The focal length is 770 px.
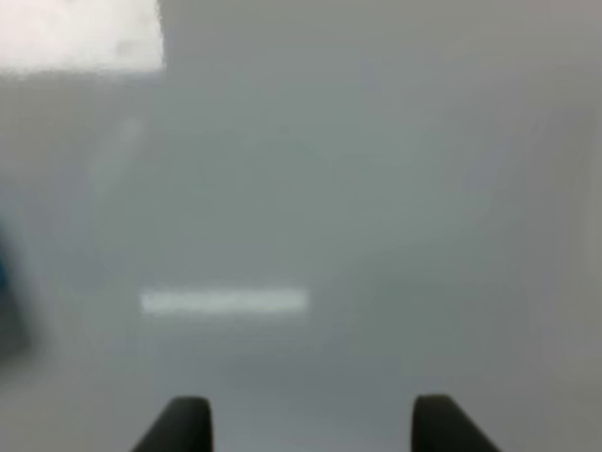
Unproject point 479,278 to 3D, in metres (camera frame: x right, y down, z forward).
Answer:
(0.054, 0.016, 0.237)

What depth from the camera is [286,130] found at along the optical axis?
0.793 ft

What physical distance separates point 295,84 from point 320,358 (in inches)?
3.38

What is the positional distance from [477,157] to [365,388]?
0.257ft

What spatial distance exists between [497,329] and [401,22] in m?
0.100

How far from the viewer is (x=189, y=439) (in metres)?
0.099

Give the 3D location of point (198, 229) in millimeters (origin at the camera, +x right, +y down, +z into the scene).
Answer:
(-32, 1, 238)

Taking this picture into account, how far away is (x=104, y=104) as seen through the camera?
0.796 feet

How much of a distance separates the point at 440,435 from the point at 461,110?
0.161 metres

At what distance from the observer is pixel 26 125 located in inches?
9.49

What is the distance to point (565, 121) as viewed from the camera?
0.801 ft

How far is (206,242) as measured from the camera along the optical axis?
0.237 m

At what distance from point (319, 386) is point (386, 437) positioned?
25mm

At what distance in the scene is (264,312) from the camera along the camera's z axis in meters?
0.237

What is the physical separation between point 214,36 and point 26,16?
6.0 cm

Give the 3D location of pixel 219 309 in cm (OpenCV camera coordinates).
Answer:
(-2.5, 2.6, 23.7)

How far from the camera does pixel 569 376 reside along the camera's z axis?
236mm

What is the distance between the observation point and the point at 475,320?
23.7 cm
